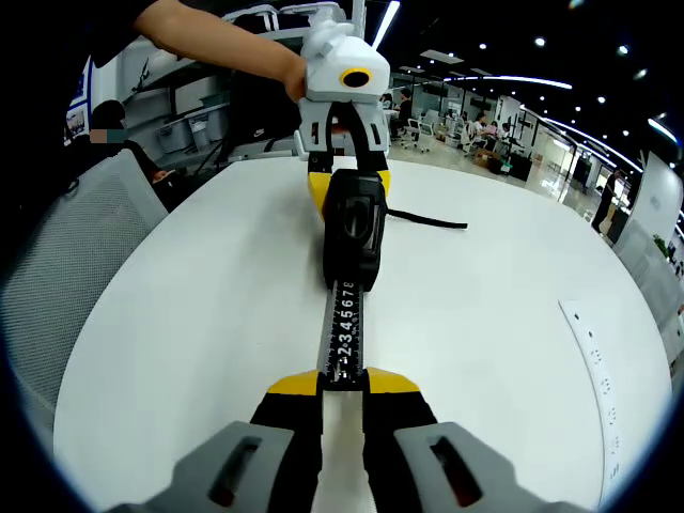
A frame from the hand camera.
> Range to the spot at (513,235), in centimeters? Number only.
28.8
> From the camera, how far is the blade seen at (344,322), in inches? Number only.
5.9
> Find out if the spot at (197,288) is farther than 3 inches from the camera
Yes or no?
Yes
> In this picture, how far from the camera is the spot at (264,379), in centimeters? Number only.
13.0
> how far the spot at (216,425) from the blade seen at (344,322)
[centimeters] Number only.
11.6
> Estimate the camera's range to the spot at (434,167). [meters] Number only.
0.508
